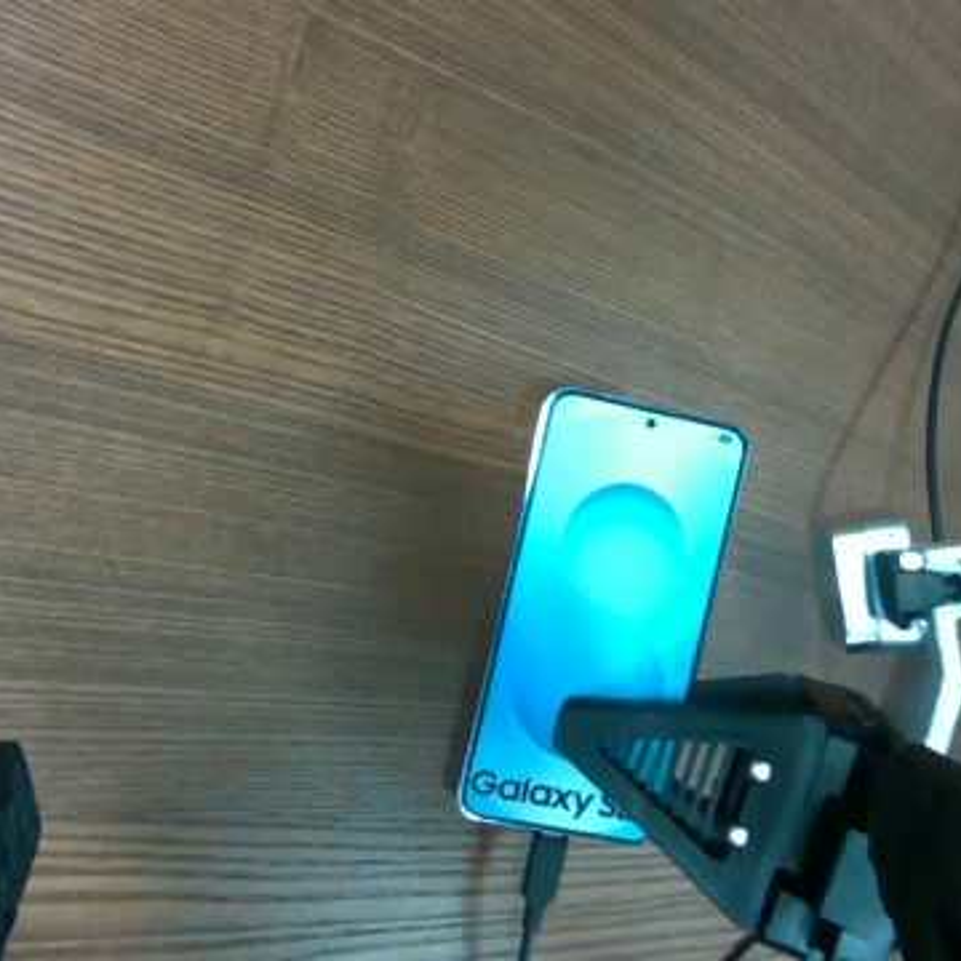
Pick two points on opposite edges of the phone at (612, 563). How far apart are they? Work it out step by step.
True span ≈ 15.1 cm
Opposite edges: (548, 831), (650, 408)
Apparent span = √((650 - 548)² + (831 - 408)²) = 435 px
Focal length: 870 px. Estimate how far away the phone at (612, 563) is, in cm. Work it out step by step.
Depth = focal length × true span / apparent span = 870 × 15.1 / 435 = 30.2 cm
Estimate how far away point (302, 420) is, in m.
0.243
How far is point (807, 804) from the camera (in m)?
0.248
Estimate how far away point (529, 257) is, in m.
0.274
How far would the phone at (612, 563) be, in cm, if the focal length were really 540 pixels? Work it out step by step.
Depth = focal length × true span / apparent span = 540 × 15.1 / 435 = 18.7 cm
